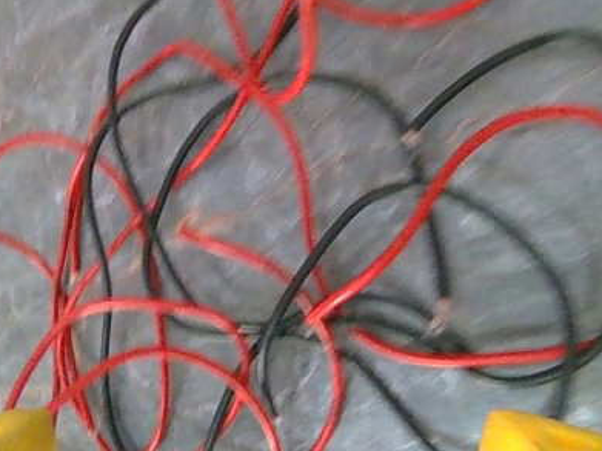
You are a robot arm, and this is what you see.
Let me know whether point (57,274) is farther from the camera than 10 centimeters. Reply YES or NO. YES
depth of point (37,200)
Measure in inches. The depth is 10.2 inches.
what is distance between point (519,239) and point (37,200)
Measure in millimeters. roughly 199 millimeters
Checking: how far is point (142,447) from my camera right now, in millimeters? That's 236 millimeters.
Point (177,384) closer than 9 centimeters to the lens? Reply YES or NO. NO
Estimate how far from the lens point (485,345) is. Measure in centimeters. That's 17.5 centimeters.
